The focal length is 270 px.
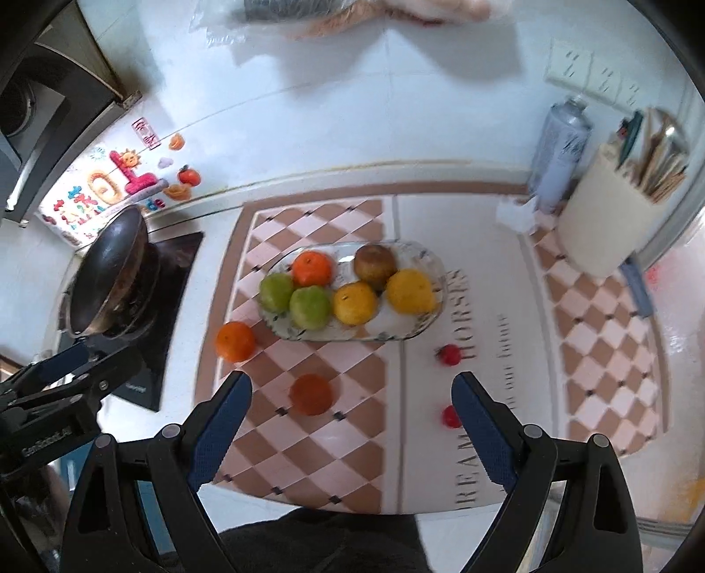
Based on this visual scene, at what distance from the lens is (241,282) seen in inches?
18.19

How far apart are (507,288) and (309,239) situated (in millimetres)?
345

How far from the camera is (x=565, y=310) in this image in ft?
1.105

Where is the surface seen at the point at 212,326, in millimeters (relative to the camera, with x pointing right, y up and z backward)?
(-243, -48, -432)

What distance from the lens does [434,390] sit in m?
0.332

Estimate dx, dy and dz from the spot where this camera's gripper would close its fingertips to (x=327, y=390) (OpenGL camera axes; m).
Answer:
(-0.029, -0.076, -0.192)

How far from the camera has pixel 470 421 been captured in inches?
3.53

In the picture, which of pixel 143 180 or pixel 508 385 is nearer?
pixel 508 385

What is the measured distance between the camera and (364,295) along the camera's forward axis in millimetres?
345

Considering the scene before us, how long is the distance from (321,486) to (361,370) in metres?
0.172

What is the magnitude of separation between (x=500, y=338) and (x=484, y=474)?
192mm

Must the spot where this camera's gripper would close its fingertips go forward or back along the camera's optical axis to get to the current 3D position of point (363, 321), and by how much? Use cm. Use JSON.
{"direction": "forward", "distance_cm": 22.7}

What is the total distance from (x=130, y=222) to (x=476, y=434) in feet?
2.218

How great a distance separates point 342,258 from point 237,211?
1.002ft

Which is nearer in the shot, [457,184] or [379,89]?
[379,89]

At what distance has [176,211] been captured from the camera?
1.842ft

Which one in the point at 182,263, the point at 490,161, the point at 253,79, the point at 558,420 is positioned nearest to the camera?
the point at 558,420

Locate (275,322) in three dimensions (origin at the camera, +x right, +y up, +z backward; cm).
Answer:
(-11.1, -3.4, -39.0)

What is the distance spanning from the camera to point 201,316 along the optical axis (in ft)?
1.467

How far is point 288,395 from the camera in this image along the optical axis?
0.362 m

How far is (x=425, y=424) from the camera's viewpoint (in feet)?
1.032

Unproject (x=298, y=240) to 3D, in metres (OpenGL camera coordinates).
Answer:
(-0.095, 0.107, -0.480)

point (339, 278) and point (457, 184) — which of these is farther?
point (457, 184)

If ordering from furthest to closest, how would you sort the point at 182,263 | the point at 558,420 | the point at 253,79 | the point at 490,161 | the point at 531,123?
the point at 182,263 > the point at 490,161 > the point at 531,123 > the point at 253,79 > the point at 558,420

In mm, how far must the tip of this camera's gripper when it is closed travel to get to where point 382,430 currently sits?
237

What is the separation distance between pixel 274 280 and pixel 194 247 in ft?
0.995

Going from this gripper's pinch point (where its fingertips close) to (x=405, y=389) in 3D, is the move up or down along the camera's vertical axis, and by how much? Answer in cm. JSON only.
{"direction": "down", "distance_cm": 8.2}
